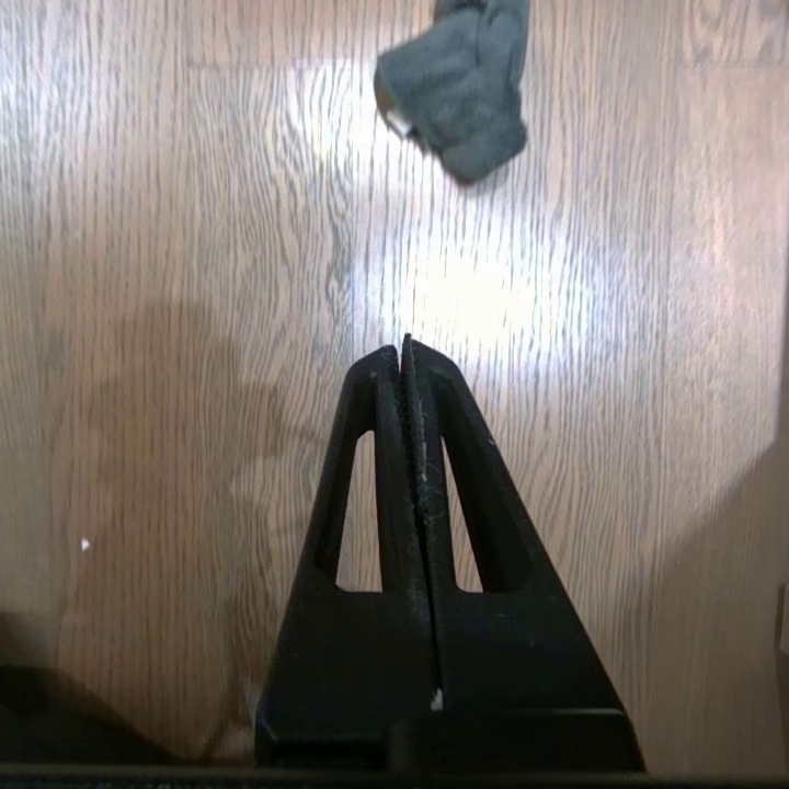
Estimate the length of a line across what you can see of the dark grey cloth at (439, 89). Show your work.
Real span: about 10.5 cm
Edge pixels: (377, 88), (518, 91)
Apparent span = sqrt((518 - 377)^2 + (91 - 88)^2) = 141 px
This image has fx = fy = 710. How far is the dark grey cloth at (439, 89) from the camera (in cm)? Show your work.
Distance = focal length * real span / apparent span = 710 * 10.5 / 141 = 52.9 cm
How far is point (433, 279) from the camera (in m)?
0.568
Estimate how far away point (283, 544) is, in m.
0.585
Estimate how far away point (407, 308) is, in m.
0.570
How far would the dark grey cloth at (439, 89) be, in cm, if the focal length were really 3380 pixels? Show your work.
Distance = focal length * real span / apparent span = 3380 * 10.5 / 141 = 251.7 cm
